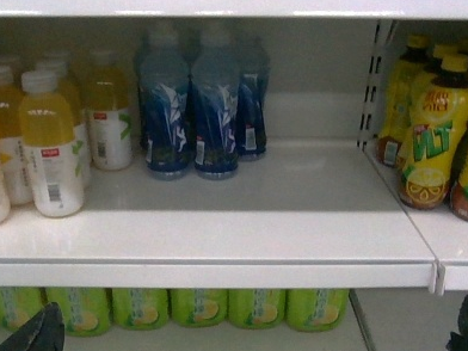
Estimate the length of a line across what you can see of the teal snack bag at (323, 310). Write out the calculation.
Real size ≈ 9.7 cm
Edges: (287, 310), (345, 310)
Size in pixels = 345 - 287 = 58 px
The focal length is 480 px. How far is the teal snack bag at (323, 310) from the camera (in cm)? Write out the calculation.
Distance from the camera = focal length · real size / size in pixels = 480 · 9.7 / 58 = 80.3 cm
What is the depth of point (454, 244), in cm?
58.8
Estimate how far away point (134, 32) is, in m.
0.74
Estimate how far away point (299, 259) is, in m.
0.56
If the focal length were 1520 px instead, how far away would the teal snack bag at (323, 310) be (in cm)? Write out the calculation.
Distance from the camera = focal length · real size / size in pixels = 1520 · 9.7 / 58 = 254.2 cm
